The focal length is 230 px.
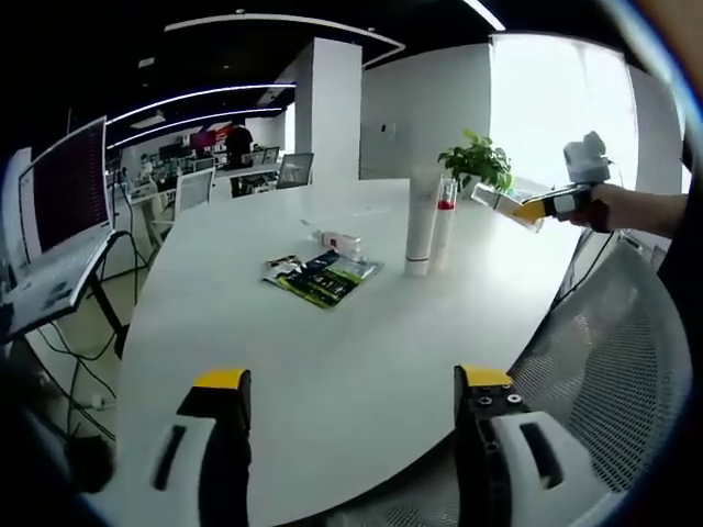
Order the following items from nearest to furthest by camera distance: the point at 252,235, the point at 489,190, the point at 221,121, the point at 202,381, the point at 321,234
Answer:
the point at 202,381 → the point at 489,190 → the point at 321,234 → the point at 252,235 → the point at 221,121

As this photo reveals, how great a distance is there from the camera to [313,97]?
7.644 ft

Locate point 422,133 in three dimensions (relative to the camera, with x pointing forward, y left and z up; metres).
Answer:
(2.755, -0.925, 1.802)

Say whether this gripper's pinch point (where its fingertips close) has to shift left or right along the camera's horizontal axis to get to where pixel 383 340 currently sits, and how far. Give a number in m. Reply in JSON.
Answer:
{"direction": "right", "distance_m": 0.037}

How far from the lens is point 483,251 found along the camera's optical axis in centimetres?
49.8

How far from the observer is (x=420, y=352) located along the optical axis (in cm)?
25.3

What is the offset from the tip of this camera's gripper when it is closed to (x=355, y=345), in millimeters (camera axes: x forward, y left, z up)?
(141, -2, -47)

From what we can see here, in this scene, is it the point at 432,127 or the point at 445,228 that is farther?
the point at 432,127

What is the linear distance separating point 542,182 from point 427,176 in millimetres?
2388

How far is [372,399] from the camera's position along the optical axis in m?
0.202

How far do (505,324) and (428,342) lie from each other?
0.133m

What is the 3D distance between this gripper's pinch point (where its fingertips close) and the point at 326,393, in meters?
0.118

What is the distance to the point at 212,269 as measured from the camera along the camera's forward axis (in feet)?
1.343

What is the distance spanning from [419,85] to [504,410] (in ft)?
11.930

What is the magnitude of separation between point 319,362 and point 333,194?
2.681 feet

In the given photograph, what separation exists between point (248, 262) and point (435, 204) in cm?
36.7

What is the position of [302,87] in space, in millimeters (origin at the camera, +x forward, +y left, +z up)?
(2424, 721, 2399)

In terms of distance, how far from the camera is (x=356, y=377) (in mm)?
225

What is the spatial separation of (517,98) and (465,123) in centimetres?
79.2

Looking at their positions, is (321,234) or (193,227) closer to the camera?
(321,234)

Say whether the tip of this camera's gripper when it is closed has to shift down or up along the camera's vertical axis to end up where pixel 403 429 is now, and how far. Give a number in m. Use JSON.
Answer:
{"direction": "down", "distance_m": 0.103}

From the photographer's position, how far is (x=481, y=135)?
208.7 centimetres

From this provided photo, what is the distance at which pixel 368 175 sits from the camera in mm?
3865

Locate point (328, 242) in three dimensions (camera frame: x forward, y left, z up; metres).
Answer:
(0.491, 0.057, 0.046)

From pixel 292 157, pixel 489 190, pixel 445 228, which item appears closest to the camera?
pixel 489 190

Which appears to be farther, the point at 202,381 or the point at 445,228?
the point at 445,228

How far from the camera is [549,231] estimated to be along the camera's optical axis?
0.703 metres
